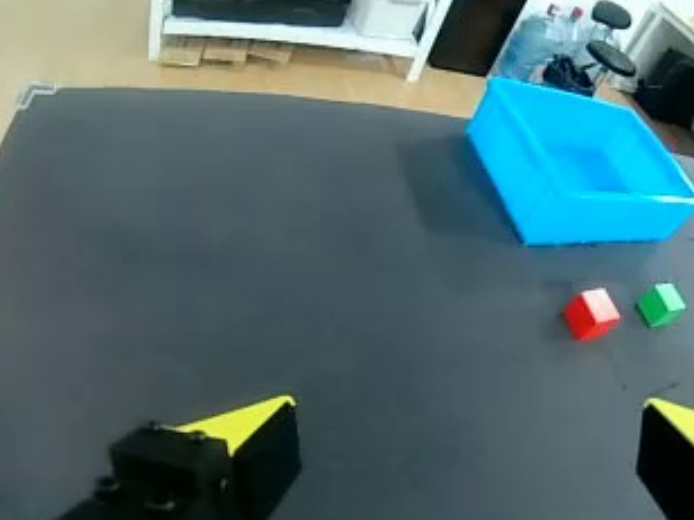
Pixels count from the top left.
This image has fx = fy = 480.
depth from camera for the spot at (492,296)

0.348 m, roughly.

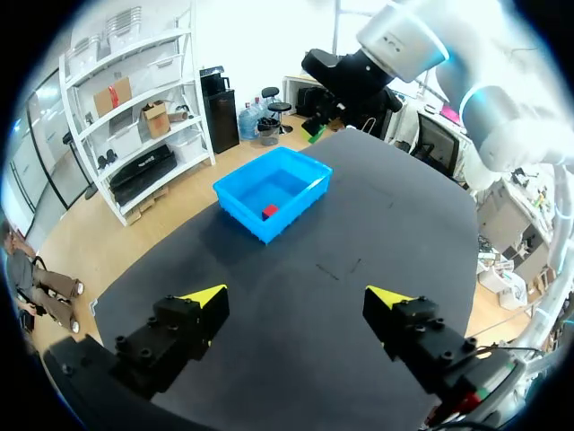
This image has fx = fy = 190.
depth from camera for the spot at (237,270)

0.329 m, roughly.

